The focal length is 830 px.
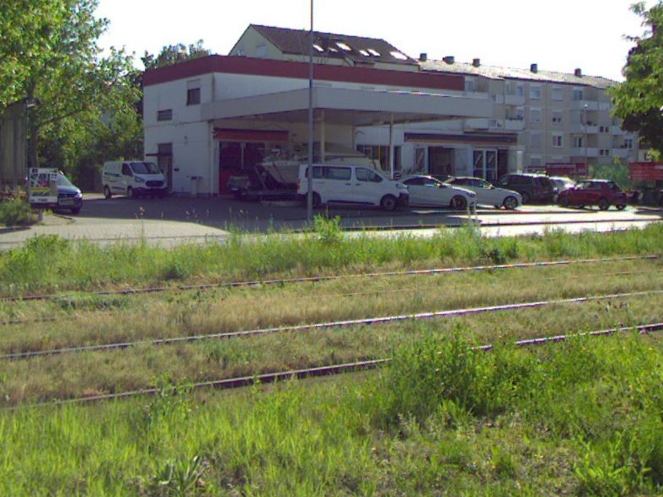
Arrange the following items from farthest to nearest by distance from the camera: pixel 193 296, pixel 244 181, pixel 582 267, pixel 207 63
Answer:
pixel 207 63 → pixel 244 181 → pixel 582 267 → pixel 193 296

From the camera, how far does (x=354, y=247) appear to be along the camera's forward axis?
13.8 meters

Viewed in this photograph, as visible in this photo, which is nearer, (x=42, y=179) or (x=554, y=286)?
(x=554, y=286)

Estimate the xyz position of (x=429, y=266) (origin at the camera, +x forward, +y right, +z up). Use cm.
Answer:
(1200, 131, -22)

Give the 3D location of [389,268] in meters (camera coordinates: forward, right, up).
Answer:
(11.60, 0.74, -0.25)

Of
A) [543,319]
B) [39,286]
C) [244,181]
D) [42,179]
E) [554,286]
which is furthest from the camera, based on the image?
[244,181]

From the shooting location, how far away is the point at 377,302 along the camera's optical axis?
365 inches

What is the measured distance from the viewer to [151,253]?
38.8 ft

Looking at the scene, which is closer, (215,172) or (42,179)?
(42,179)

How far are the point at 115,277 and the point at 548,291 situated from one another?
517 cm

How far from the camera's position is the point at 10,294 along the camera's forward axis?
877 centimetres

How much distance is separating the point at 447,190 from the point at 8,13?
2088 cm

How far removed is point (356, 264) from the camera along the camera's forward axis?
12100mm

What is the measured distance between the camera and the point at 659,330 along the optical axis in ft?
25.0

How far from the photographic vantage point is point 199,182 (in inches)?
1736

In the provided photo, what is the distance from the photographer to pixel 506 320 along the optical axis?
322 inches

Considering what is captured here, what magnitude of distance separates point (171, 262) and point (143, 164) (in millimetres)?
31793

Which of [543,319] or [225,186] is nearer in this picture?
[543,319]

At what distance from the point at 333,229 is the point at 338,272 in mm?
3588

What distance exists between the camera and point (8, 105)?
28.3 meters

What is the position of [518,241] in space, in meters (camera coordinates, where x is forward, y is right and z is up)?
(16.75, 3.49, 0.18)

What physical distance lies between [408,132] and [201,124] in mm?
14006

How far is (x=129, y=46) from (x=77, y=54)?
5.81 meters
